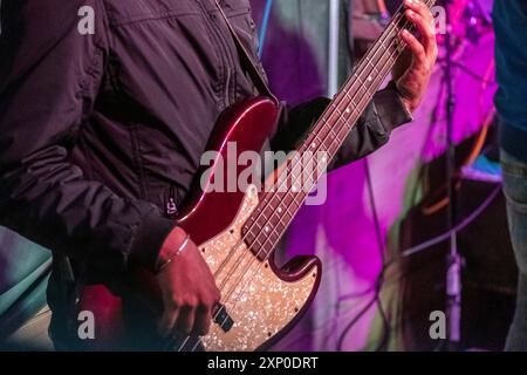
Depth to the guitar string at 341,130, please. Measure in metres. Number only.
2.08

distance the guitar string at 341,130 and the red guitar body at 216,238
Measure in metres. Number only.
0.32

